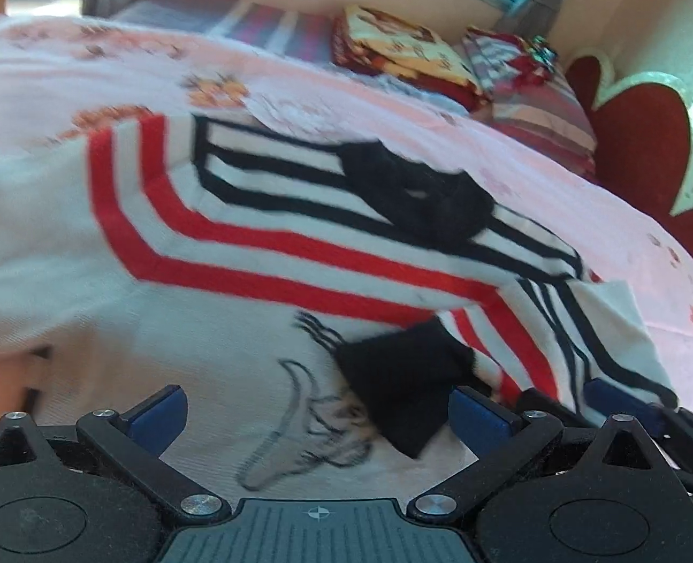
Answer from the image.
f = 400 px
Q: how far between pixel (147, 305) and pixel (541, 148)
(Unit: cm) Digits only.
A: 135.8
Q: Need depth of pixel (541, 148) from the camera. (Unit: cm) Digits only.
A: 120.1
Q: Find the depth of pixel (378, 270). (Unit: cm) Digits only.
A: 26.7
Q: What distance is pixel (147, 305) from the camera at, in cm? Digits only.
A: 18.5
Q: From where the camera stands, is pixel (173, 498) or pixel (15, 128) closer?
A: pixel (173, 498)
